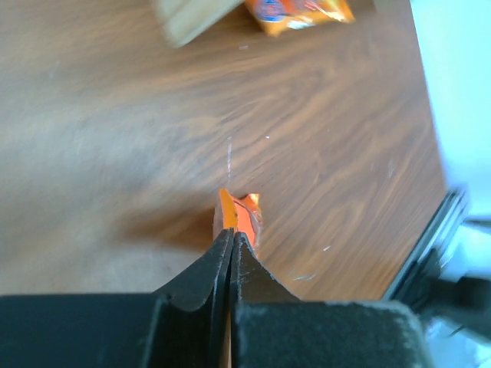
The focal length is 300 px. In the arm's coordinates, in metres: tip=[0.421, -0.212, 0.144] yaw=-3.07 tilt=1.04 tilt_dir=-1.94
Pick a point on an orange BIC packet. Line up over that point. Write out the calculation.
Orange BIC packet: at (277, 15)
Going straight down, the gripper lands at: (148, 221)
Offset right in the picture ≈ 0.114 m
Offset up in the picture ≈ 0.204 m
Picture right, in the arm's axes = (cos(yaw), sin(yaw)) = (cos(-3.07), sin(-3.07)) = (-0.997, -0.072)
Picture up, in the arm's axes = (-sin(yaw), cos(yaw)) = (0.072, -0.997)
Move = offset right × picture right + offset up × picture up = 0.114 × (-0.997, -0.072) + 0.204 × (0.072, -0.997) = (-0.099, -0.212) m
New position = tip + move = (0.421, -0.212) + (-0.099, -0.212) = (0.322, -0.424) m
Length of the move = √((-0.099)² + (-0.212)²) = 0.234 m
Lined up before the move (within 0.02 m)? 0.234 ≥ 0.02, so no
